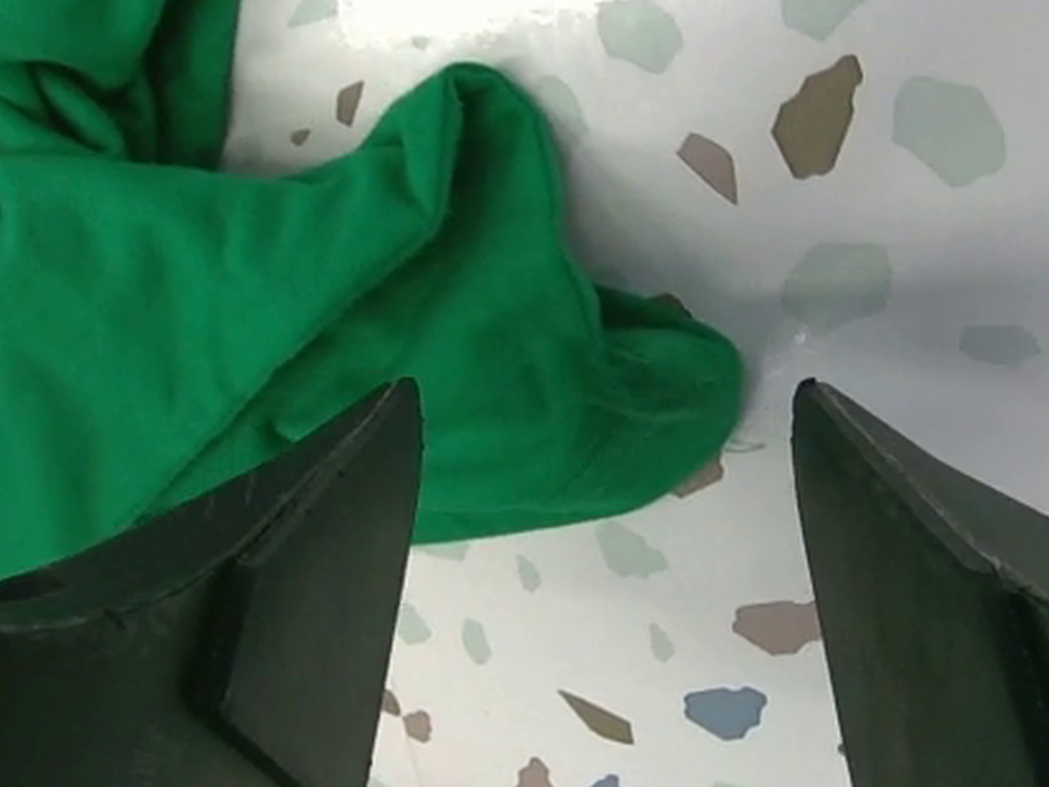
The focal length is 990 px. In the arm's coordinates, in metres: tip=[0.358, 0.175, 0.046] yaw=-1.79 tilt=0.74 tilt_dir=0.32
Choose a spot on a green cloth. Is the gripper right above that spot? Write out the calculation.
Green cloth: pixel (66, 325)
Where the gripper would land: (657, 367)
Gap right in the picture ≈ -0.098 m
Gap up in the picture ≈ 0.005 m
Picture right, in the arm's axes = (cos(yaw), sin(yaw)) = (cos(-1.79), sin(-1.79)) = (-0.217, -0.976)
Picture up, in the arm's axes = (-sin(yaw), cos(yaw)) = (0.976, -0.217)
Move = gap right × picture right + gap up × picture up = -0.098 × (-0.217, -0.976) + 0.005 × (0.976, -0.217) = (0.026, 0.095) m
Goal = tip + move = (0.358, 0.175) + (0.026, 0.095) = (0.384, 0.270) m
Length of the move = √(0.026² + 0.095²) = 0.098 m
Lined up (within 0.02 m)? 0.098 ≥ 0.02, so no
